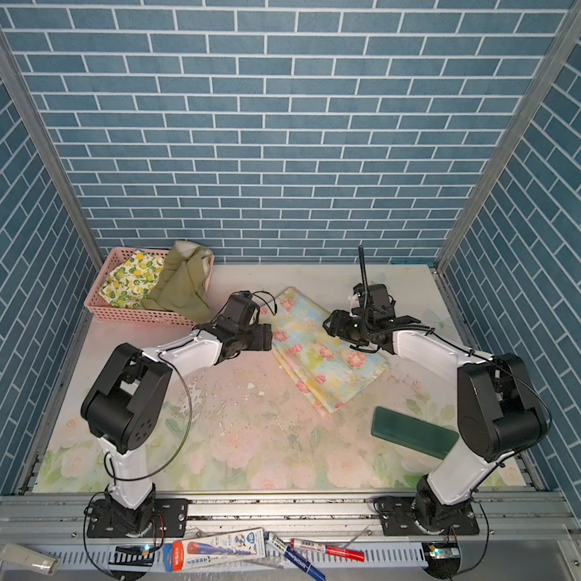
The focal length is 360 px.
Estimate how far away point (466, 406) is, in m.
0.499
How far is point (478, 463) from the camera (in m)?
0.524
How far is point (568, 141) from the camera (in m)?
0.776
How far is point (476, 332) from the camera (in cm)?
109.8
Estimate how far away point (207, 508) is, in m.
0.771
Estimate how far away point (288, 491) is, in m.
0.802
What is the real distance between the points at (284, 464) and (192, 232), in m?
0.747
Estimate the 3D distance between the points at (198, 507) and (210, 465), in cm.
8.6
